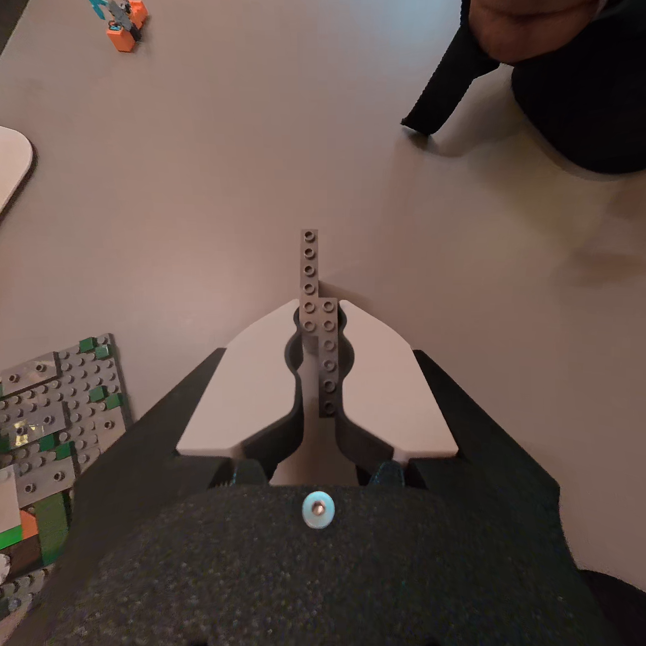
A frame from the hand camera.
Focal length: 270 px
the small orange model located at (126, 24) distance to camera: 21.0 centimeters
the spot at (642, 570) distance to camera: 14.1 centimeters
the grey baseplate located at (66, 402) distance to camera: 16.3 centimeters
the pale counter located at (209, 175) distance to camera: 20.0 centimeters
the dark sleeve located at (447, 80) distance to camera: 16.9 centimeters
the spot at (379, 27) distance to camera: 22.5 centimeters
